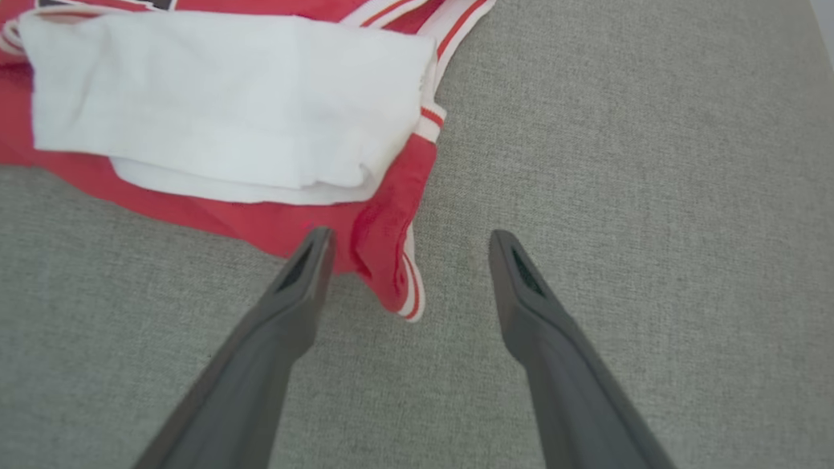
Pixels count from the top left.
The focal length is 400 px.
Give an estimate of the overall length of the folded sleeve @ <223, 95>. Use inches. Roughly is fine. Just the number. 4
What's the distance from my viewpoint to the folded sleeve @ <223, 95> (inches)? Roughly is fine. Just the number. 5
